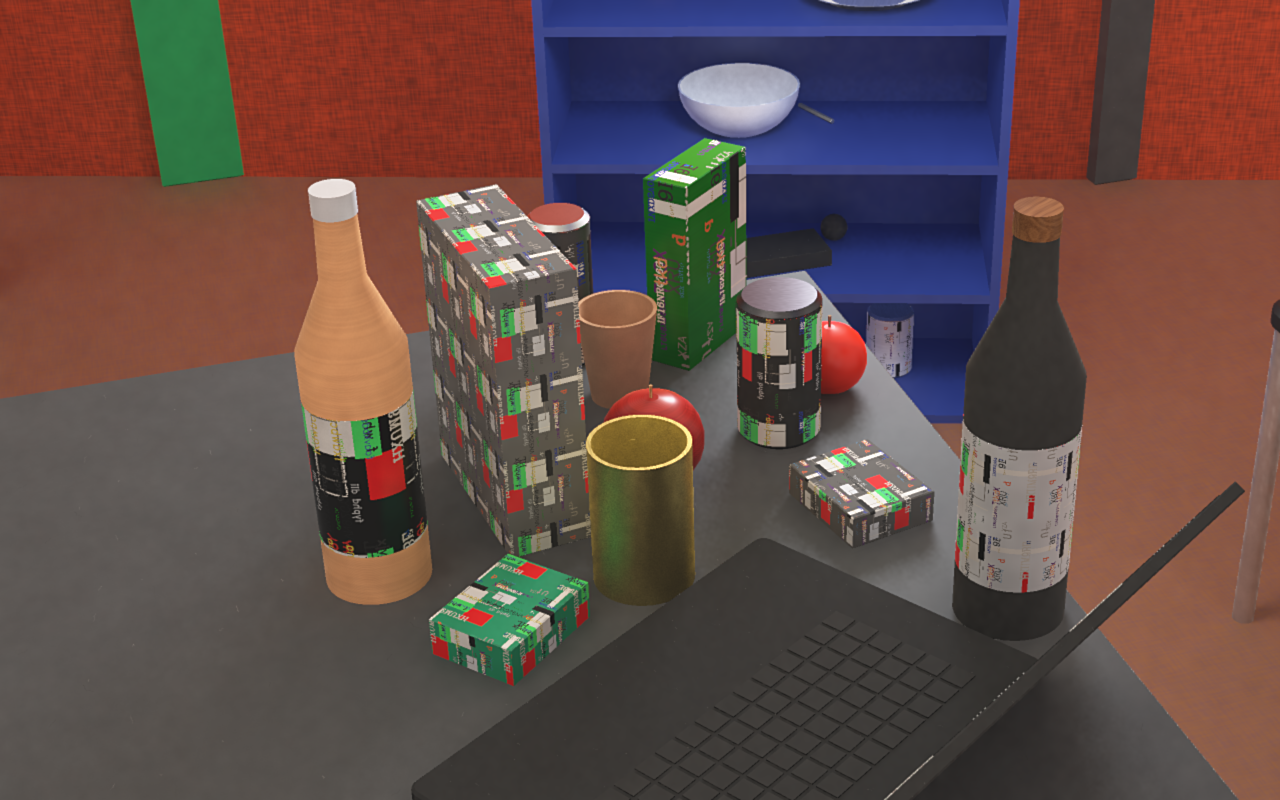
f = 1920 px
How distant is the bottle at (1020, 446) from the laptop at (770, 693)? No need to be exact. -> The distance of the laptop at (770, 693) from the bottle at (1020, 446) is about 0.2 metres.
the bottle at (1020, 446) further than 3 metres from cam -> No.
What's the range from the camera to the box at (507, 367)? No need to be exact. -> The camera sees the box at (507, 367) at a depth of 1.3 metres.
What's the distance from my viewpoint to the laptop at (770, 693)? No need to be exact. -> The range from the camera to the laptop at (770, 693) is 1.2 metres.
Which of these two is further from the camera: point (800, 797), point (827, 566)? -> Between point (800, 797) and point (827, 566), the one lying at greater depth is point (827, 566).
How far does point (482, 307) lie from the point of view of this shot? No need to be exact. -> Point (482, 307) lies at roughly 1.3 metres from the camera.
